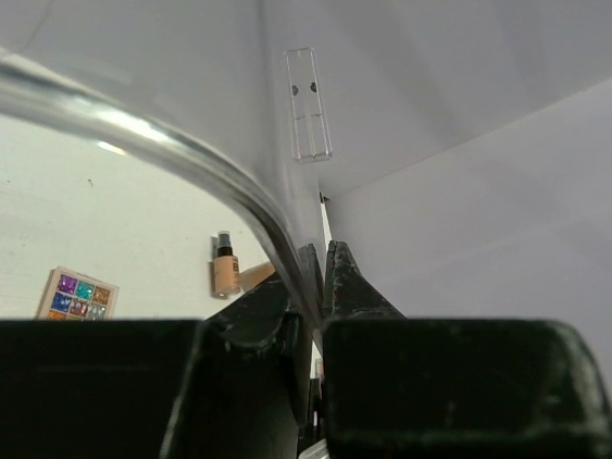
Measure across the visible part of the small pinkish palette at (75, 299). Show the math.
Physical span ≈ 7.1 cm
Edges: (45, 291), (112, 310)
Span in the image = √((112 - 45)² + (310 - 291)²) = 70 px
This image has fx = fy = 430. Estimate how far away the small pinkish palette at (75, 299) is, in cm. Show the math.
Depth = focal length · physical span / span in the image = 430 · 7.1 / 70 = 43.6 cm
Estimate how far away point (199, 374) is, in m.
0.04
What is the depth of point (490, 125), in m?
0.94
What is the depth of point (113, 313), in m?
0.48
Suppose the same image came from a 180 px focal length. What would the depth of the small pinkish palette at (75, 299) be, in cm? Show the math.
Depth = focal length · physical span / span in the image = 180 · 7.1 / 70 = 18.3 cm
